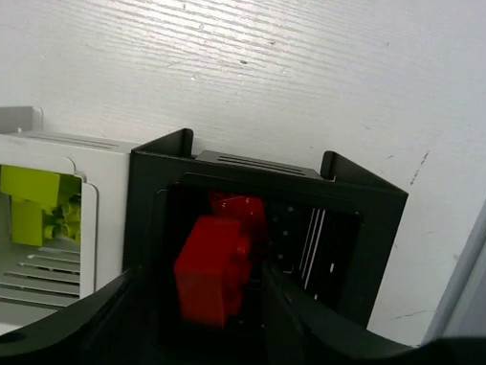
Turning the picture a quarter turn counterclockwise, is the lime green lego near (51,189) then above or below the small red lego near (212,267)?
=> below
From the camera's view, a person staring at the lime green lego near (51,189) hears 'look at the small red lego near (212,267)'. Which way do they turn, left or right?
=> right
